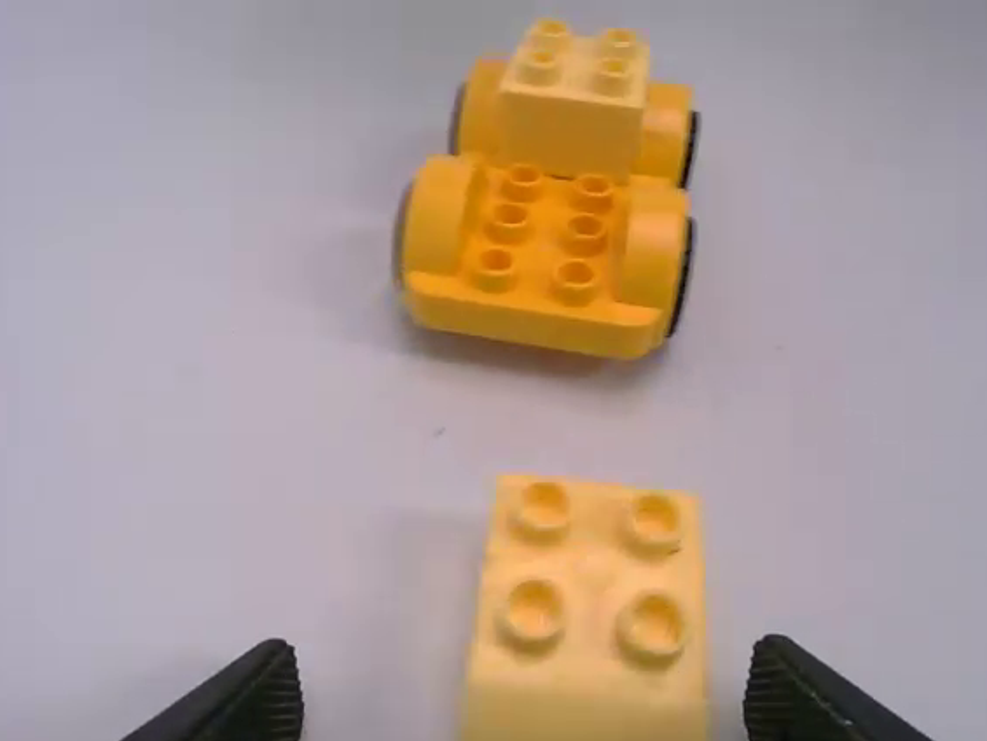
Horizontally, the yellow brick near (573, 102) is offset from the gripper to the right.
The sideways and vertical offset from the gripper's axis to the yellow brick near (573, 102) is 1 centimetre right and 7 centimetres up.
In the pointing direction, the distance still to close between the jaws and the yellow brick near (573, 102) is 10 centimetres.
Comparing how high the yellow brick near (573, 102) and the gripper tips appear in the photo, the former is higher.
